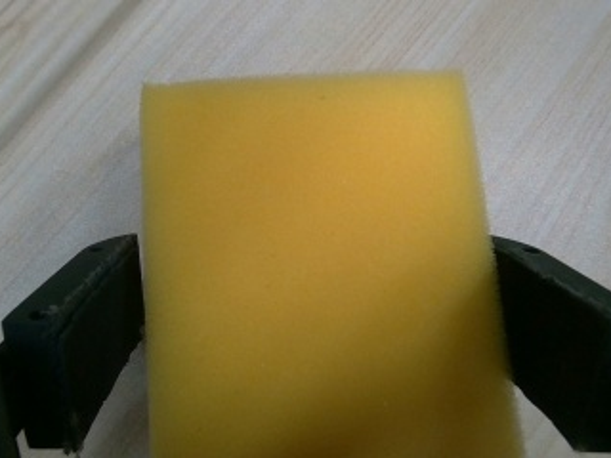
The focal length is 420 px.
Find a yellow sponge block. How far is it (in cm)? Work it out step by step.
Position in the image: (314, 268)
Opposite edges: (143, 276), (493, 263)
Apparent size = √((493 - 143)² + (276 - 263)²) = 350 px
Actual size ≈ 6.4 cm
Distance = focal length · actual size / apparent size = 420 · 6.4 / 350 = 7.7 cm
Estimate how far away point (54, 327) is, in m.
0.06
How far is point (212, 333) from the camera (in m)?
0.07
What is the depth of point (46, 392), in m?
0.06
